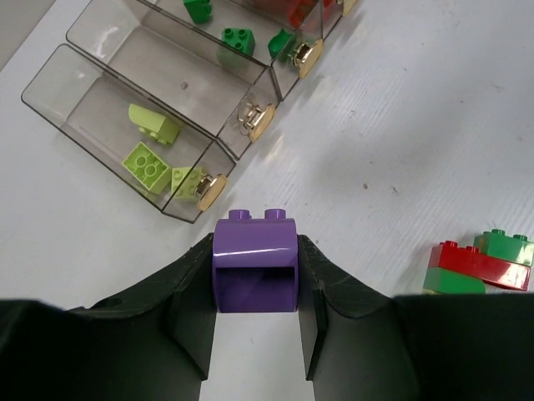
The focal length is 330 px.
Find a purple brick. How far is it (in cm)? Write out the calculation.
Pixel: (254, 250)
Edge pixels: (255, 219), (255, 312)
Apparent span = 312 - 219 = 93 px
Physical span ≈ 3.5 cm
Distance = focal length * physical span / apparent span = 330 * 3.5 / 93 = 12.4 cm
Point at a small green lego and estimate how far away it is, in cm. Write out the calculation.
Pixel: (143, 163)
Edge pixels: (130, 152), (166, 186)
Apparent span = sqrt((166 - 130)^2 + (186 - 152)^2) = 50 px
Physical span ≈ 5.3 cm
Distance = focal length * physical span / apparent span = 330 * 5.3 / 50 = 35.0 cm
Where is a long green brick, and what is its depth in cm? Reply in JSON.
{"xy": [440, 280], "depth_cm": 24.8}
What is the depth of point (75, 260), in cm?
35.8
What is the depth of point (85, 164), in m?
0.382
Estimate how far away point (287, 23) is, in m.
0.364
